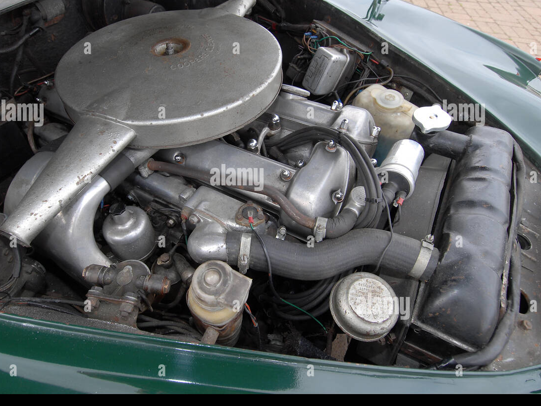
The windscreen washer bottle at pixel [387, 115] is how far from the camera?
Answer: about 96.1 cm
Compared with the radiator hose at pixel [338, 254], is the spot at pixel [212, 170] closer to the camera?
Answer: no
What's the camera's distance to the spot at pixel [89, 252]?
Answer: about 76.5 cm
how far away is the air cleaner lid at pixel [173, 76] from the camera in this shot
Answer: about 79.3 cm
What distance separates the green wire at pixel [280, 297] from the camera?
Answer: about 78.7 cm
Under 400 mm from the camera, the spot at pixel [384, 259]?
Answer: no
